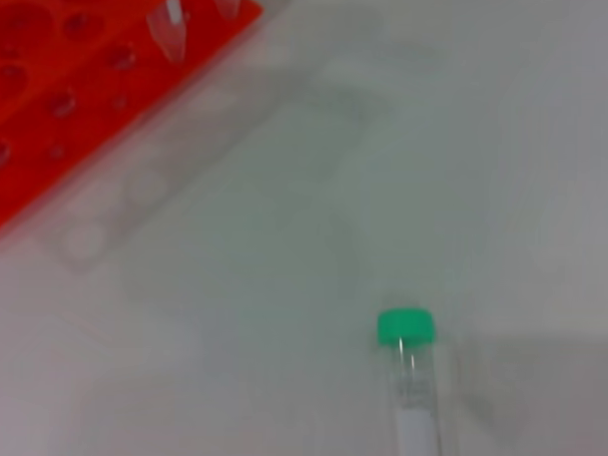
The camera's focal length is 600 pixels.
the spot at (423, 304) distance from viewpoint = 263 mm
camera depth of the spot at (14, 230) = 276 mm
the spot at (422, 90) or the spot at (431, 280) nearer camera = The spot at (431, 280)
the spot at (307, 119) depth estimate = 306 mm
distance from camera to the spot at (488, 156) = 297 mm
the spot at (352, 368) depth from viewpoint = 250 mm
3D dist the spot at (14, 230) to the spot at (488, 156) = 225 mm
spatial distance the spot at (423, 304) to the spot at (422, 90) = 118 mm
